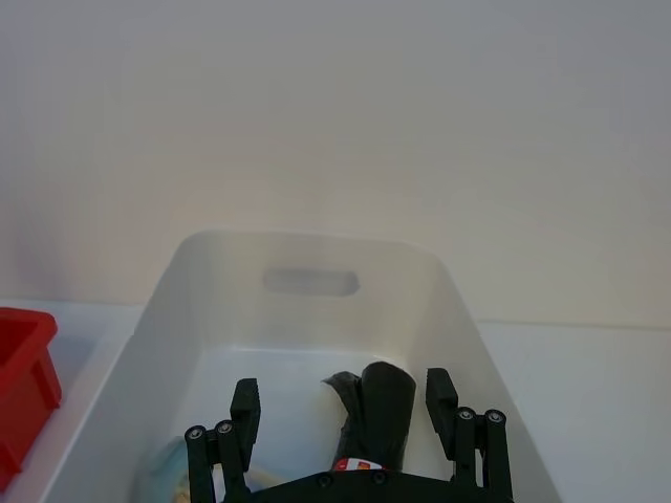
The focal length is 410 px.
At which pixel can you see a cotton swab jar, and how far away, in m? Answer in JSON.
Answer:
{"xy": [168, 469], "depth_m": 0.252}

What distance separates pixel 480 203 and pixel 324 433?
225 mm

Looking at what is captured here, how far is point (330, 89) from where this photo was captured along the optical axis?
29.4cm

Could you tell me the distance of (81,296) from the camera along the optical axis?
38.8 cm

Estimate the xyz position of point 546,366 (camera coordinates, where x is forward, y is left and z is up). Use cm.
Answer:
(38.0, -19.8, -10.6)

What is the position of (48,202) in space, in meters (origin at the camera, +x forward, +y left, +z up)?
(0.332, 0.231, 0.040)

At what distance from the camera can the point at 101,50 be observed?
27.3 centimetres

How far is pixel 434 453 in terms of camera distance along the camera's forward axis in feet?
0.92

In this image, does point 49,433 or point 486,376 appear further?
point 49,433

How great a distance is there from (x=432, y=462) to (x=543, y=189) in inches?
9.26

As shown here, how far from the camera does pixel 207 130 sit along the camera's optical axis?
0.31 m

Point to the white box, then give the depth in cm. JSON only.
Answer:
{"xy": [315, 274], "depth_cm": 32.4}

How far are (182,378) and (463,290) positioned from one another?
26.6 cm

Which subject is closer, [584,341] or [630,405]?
[630,405]

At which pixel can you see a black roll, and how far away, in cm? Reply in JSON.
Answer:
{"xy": [376, 412], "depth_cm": 27.4}

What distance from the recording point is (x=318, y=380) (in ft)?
1.11

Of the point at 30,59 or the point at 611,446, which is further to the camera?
the point at 611,446

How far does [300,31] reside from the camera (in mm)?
272

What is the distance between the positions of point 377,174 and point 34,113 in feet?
0.84

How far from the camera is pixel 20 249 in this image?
0.35 metres
